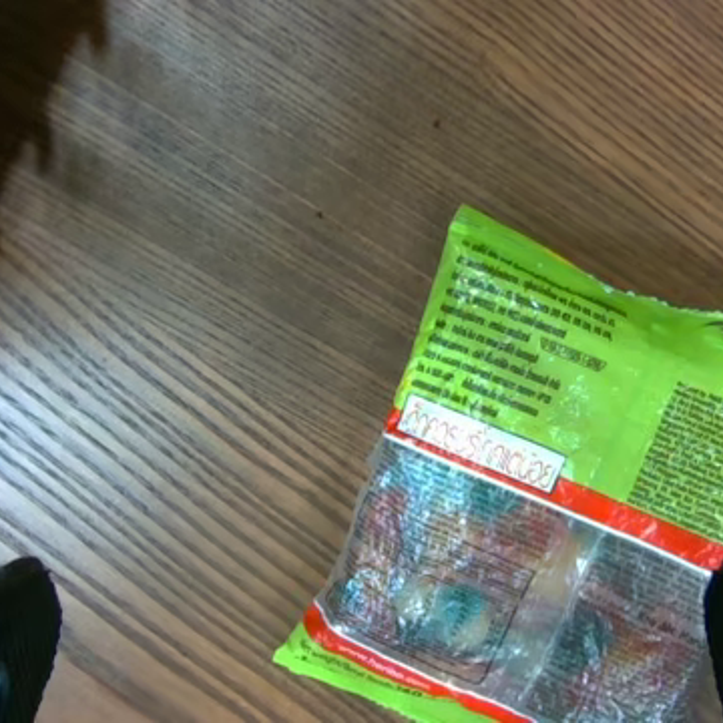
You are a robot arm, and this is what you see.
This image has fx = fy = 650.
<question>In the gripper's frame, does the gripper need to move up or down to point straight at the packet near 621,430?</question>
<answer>down</answer>
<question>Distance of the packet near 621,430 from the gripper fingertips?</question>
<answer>0.116 m</answer>
